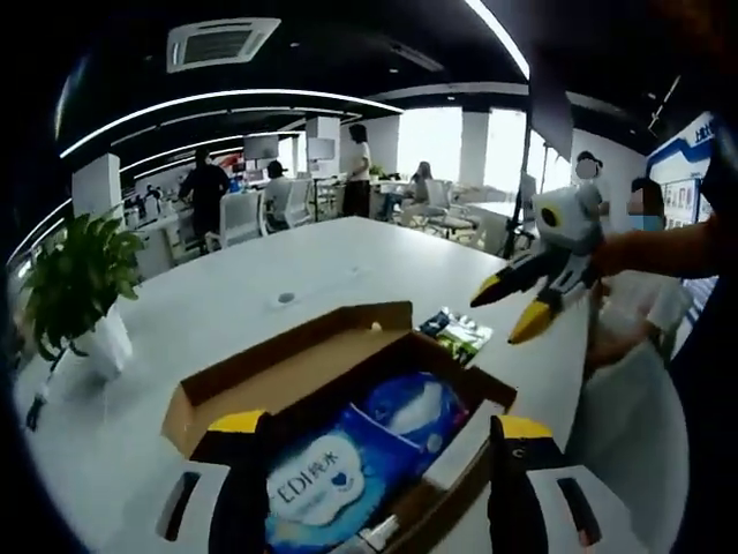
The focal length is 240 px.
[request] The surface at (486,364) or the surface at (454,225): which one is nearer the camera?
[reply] the surface at (486,364)
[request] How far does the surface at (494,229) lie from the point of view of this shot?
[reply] The surface at (494,229) sits about 2.20 m away.
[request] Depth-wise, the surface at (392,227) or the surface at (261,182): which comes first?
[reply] the surface at (392,227)
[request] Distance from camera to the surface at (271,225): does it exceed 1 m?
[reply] Yes
